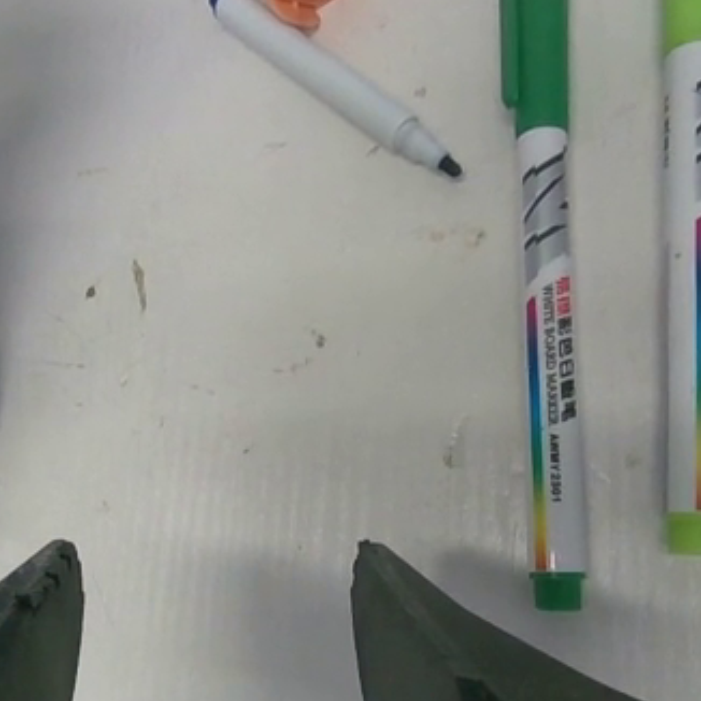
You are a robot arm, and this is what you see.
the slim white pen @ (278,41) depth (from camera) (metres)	0.209
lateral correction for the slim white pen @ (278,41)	right
